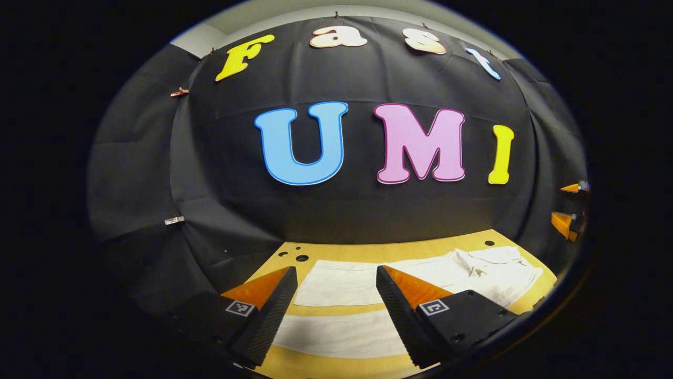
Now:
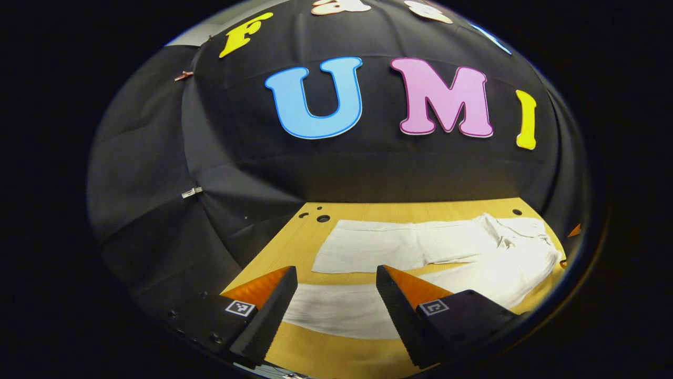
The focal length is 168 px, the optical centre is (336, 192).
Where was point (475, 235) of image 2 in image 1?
[446, 269]
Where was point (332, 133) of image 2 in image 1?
[313, 181]
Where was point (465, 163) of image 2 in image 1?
[437, 205]
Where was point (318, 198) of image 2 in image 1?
[297, 238]
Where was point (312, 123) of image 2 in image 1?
[296, 170]
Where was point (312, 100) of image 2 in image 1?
[297, 145]
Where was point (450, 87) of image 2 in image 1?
[427, 133]
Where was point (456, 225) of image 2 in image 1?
[429, 262]
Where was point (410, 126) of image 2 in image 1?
[386, 175]
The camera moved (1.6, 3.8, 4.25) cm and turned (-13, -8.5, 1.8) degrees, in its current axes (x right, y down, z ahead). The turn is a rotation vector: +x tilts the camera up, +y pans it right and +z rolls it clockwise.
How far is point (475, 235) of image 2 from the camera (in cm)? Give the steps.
In image 1: (446, 269)
Lens distortion: too large to triangulate
Estimated depth: about 37.8 cm
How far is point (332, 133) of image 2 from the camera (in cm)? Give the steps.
In image 1: (313, 181)
Lens distortion: too large to triangulate
Estimated depth: about 49.9 cm
